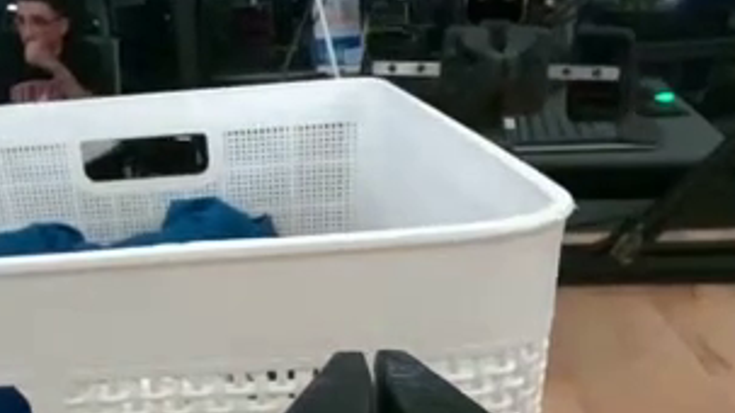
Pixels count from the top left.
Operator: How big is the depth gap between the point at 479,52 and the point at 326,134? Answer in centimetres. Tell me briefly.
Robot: My estimate is 9.6 cm.
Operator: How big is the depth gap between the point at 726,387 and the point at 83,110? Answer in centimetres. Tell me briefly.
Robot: My estimate is 9.5 cm.
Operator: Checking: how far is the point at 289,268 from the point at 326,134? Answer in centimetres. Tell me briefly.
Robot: Best guess: 31.8 cm.
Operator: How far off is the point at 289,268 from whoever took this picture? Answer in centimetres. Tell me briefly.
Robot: Roughly 13.3 cm.
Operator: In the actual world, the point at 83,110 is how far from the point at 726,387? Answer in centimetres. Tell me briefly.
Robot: I get 46.0 cm.
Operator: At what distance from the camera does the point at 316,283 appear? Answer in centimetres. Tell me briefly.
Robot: Estimated at 13.4 cm.
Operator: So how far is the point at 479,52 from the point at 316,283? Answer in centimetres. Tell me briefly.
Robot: 43.2 cm
